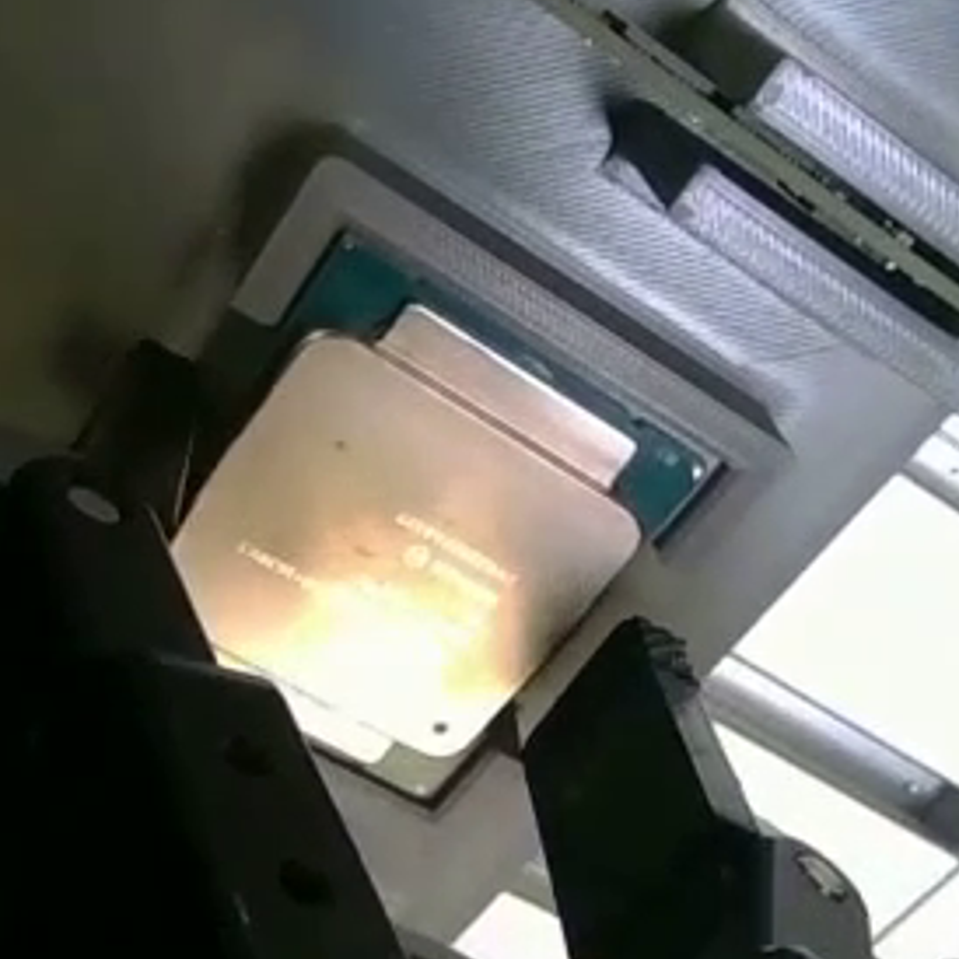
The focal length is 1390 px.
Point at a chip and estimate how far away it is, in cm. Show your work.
Location: (411, 544)
Endpoints: (225, 452), (534, 670)
Size in the image = √((534 − 225)² + (670 − 452)²) = 378 px
Real size ≈ 4.2 cm
Depth = focal length × real size / size in the image = 1390 × 4.2 / 378 = 15.4 cm
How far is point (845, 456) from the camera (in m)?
0.153
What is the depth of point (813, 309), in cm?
12.8
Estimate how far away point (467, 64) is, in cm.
13.1
